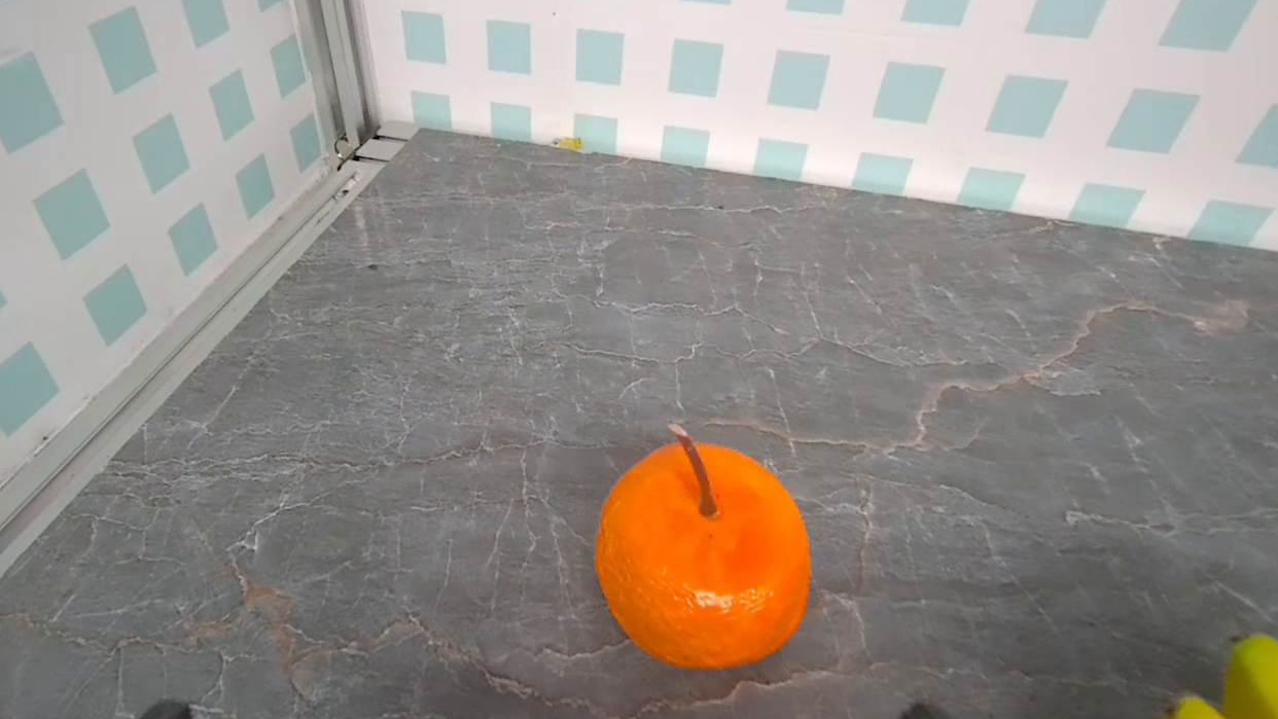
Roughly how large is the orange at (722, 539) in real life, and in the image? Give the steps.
True span ≈ 5.8 cm
Edges: (628, 634), (779, 483)
Span in pixels = sqrt((779 - 628)^2 + (634 - 483)^2) = 214 px
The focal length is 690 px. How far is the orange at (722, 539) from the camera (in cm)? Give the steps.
Depth = focal length * true span / span in pixels = 690 * 5.8 / 214 = 18.7 cm
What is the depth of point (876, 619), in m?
0.211
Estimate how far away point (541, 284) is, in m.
0.330
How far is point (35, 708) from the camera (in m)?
0.194
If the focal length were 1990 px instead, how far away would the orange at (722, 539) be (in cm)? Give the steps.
Depth = focal length * true span / span in pixels = 1990 * 5.8 / 214 = 53.9 cm
